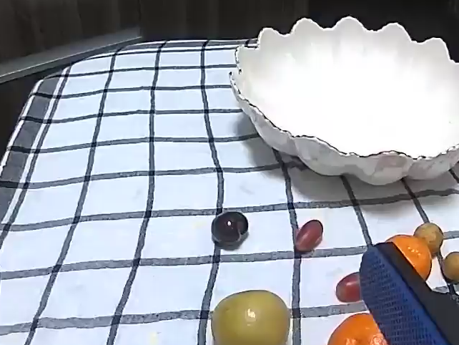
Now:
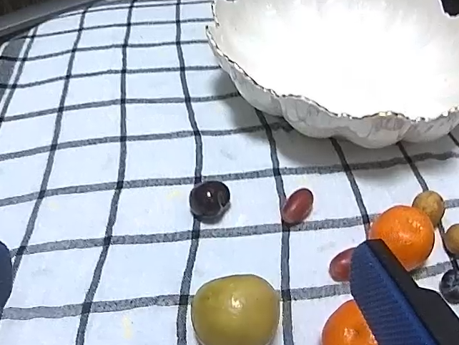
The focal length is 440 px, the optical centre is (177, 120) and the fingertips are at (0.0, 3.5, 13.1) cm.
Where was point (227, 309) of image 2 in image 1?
[244, 319]
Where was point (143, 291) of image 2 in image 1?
[168, 306]
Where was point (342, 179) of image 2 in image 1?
[349, 212]
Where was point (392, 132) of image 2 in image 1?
[395, 169]
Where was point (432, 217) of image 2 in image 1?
[430, 247]
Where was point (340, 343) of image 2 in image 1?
out of view
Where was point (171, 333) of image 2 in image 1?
[192, 343]
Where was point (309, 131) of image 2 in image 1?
[321, 169]
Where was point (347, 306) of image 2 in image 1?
[352, 320]
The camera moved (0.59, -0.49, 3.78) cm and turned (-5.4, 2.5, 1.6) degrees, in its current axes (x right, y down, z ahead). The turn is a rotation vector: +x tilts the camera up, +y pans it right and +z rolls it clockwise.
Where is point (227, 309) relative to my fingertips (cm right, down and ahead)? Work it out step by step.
In image 1: (244, 319)
Lens distortion: too large to triangulate
Depth by eye ≈ 20.8 cm
Right of the camera ≈ 2.6 cm
Down from the camera ≈ 9.6 cm
Offset = (right, down, depth) - fingertips = (2.6, 9.6, 20.8) - (0.0, 3.5, 13.1) = (2.6, 6.1, 7.7) cm
Between the fingers? no
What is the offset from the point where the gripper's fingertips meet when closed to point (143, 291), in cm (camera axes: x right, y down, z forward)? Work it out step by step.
In image 1: (168, 306)
Lens distortion: too large to triangulate
Depth by eye ≈ 26.4 cm
Right of the camera ≈ -2.2 cm
Down from the camera ≈ 10.8 cm
Offset = (right, down, depth) - fingertips = (-2.2, 10.8, 26.4) - (0.0, 3.5, 13.1) = (-2.2, 7.3, 13.3) cm
Between the fingers? no
